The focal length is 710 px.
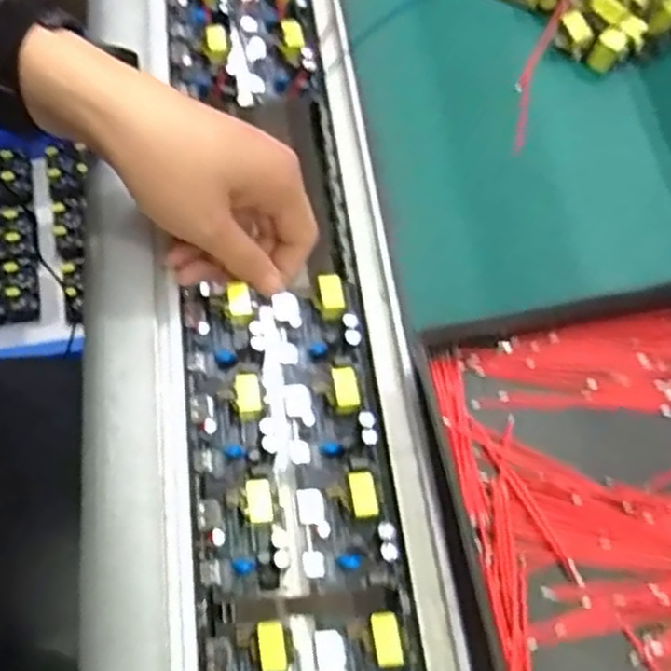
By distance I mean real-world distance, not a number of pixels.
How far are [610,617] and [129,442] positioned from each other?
0.209 m

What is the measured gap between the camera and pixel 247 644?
0.285m

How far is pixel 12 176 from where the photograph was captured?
1145mm

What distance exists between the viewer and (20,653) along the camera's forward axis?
33.2 centimetres

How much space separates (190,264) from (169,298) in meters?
0.021

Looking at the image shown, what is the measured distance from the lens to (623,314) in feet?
1.133

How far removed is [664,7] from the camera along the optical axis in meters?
0.459

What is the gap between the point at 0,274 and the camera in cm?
105.5

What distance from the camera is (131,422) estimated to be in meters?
0.313

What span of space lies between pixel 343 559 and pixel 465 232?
223 millimetres

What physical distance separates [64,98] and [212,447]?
167mm

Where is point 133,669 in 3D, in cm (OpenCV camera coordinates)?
(-8.4, 13.8, 27.2)

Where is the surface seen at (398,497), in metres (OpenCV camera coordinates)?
(0.025, 0.075, 0.328)

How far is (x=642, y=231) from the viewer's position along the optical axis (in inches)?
16.27

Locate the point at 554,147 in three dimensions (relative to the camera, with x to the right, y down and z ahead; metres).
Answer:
(0.118, -0.105, 0.441)

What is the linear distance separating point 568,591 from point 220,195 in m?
0.220

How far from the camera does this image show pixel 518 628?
0.289 m

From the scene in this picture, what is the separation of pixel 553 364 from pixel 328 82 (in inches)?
8.55
